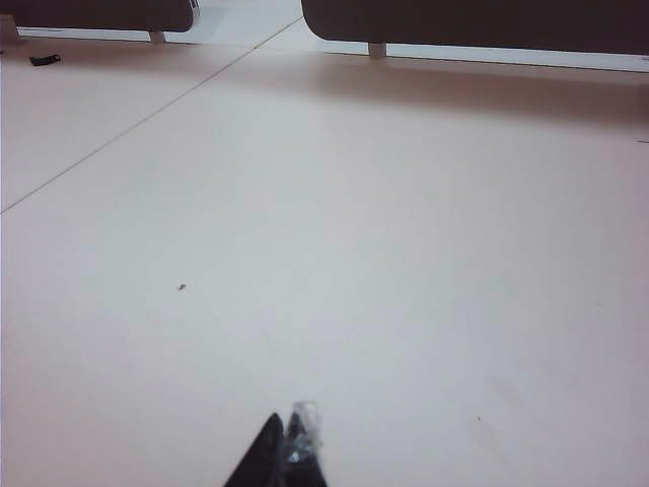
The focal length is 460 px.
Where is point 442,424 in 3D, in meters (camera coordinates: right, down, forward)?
(0.056, 0.091, 0.231)

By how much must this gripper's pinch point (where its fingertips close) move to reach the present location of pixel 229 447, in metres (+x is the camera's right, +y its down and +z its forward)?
(-0.042, 0.067, 0.138)

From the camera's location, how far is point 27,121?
59.5 cm

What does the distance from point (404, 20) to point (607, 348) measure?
17.95 inches

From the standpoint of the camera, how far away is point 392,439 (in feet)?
0.748

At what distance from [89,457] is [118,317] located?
98 millimetres

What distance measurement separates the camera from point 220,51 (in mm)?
714

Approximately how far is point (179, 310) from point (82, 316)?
2.72 inches

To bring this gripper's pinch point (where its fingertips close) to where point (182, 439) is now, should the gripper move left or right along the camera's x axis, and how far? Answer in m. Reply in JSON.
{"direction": "left", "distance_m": 0.068}

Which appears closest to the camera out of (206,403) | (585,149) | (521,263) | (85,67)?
(206,403)

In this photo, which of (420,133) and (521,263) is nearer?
(521,263)

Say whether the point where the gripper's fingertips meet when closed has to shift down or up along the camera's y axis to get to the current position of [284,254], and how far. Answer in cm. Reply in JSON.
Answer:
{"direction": "up", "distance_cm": 2.8}

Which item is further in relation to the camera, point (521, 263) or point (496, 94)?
point (496, 94)

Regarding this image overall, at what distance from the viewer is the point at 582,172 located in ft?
1.233

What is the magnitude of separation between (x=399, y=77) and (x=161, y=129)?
287mm

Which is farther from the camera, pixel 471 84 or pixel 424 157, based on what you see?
pixel 471 84

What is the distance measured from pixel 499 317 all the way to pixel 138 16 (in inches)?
28.84

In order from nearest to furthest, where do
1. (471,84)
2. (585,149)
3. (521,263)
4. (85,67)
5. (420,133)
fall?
(521,263)
(585,149)
(420,133)
(471,84)
(85,67)

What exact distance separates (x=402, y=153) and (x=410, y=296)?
0.589ft

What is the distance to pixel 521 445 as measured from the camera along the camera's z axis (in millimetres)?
219

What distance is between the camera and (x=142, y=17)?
73.4 cm

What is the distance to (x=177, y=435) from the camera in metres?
0.242

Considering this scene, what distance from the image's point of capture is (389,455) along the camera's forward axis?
0.222m

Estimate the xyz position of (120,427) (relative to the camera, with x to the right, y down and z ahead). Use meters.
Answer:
(-0.113, 0.100, 0.249)

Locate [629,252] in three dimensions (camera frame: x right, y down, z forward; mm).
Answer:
(197, 7, 305)

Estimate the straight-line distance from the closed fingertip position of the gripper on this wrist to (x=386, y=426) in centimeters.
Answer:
15.3

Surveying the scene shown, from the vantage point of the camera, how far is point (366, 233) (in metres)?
0.349
